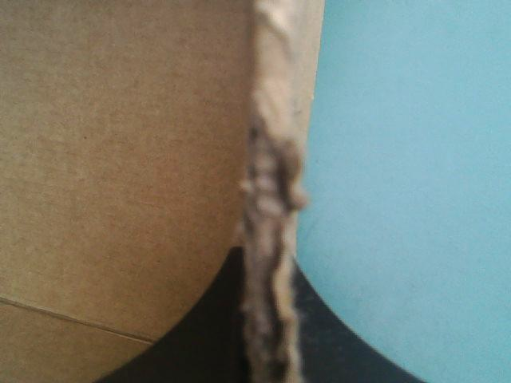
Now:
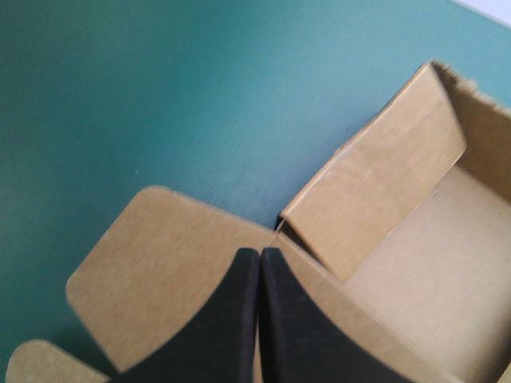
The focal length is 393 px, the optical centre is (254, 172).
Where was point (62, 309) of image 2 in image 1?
out of view
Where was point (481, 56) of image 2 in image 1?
out of view
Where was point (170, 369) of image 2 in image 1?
on the gripper
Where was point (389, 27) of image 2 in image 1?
out of view
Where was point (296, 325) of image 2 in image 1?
on the gripper
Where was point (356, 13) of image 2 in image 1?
out of view
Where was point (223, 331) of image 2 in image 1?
on the gripper
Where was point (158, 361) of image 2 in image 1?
on the gripper
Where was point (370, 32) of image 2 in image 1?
out of view
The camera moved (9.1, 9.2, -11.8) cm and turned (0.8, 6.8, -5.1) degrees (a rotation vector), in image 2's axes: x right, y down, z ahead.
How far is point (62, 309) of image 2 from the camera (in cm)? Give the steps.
Match in image 1: out of view, so can't triangulate
Depth by eye ≈ 35.7 cm
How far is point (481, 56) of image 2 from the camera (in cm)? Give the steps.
Match in image 1: out of view, so can't triangulate
Depth by eye ≈ 45.7 cm
